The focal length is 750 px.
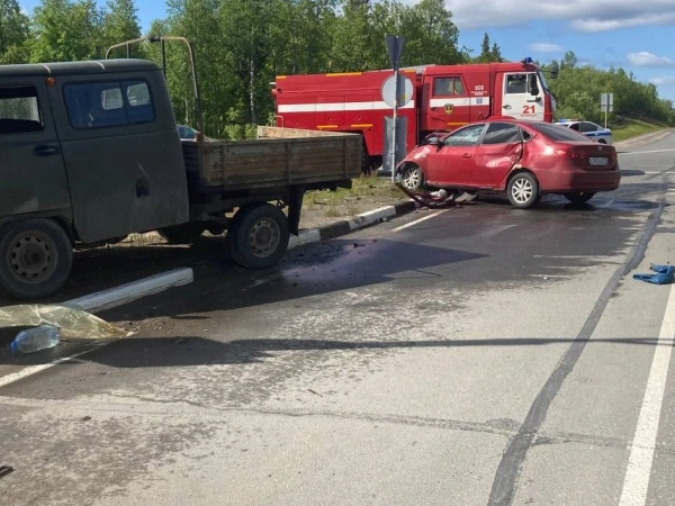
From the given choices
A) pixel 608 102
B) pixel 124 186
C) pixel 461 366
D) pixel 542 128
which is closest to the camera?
pixel 461 366

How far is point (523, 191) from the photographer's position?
13641 mm

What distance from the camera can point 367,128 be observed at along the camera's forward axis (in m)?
21.9

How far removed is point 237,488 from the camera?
3.54m

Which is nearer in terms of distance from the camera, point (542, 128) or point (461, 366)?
point (461, 366)

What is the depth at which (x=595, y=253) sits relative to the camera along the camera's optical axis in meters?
9.55

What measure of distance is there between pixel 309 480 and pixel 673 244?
800 centimetres

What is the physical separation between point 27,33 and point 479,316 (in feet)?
203

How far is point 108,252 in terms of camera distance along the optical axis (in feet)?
30.7

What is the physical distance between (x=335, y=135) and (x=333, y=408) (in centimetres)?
522

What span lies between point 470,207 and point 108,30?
54956mm

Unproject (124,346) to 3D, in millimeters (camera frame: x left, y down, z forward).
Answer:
(1691, 745, 5859)

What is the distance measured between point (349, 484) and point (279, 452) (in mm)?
505

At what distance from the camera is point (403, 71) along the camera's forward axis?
2116 centimetres

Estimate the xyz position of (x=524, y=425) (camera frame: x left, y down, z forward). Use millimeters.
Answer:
(-1049, 968, 4219)

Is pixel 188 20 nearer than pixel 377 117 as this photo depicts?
No

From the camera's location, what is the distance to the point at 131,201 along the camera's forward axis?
291 inches

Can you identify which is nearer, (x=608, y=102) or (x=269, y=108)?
(x=608, y=102)

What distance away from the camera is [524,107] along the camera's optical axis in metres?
19.9

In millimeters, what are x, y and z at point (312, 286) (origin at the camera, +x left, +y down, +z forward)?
(271, 354, 7941)

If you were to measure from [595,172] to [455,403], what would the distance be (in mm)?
9557

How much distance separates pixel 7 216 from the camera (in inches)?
260

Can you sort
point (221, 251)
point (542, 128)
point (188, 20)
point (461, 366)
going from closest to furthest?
point (461, 366), point (221, 251), point (542, 128), point (188, 20)
